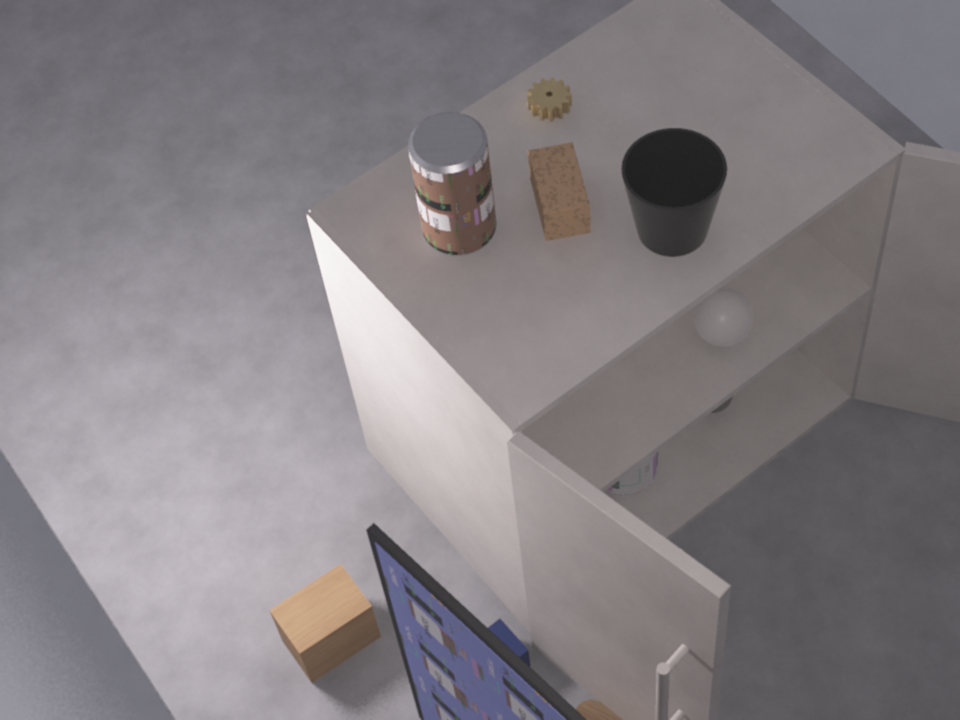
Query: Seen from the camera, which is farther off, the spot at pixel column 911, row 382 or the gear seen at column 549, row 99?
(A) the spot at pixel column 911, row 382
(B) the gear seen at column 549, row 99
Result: (A) the spot at pixel column 911, row 382
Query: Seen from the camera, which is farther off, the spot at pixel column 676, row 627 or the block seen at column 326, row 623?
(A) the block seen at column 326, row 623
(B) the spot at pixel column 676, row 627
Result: (A) the block seen at column 326, row 623
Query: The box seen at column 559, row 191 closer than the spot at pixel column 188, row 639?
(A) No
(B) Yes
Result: (B) Yes
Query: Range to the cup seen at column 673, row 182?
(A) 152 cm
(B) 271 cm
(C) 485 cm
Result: (A) 152 cm
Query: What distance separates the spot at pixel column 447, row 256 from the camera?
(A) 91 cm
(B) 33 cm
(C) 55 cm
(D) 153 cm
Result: (D) 153 cm
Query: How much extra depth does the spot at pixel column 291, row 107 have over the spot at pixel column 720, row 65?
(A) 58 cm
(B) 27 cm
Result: (A) 58 cm
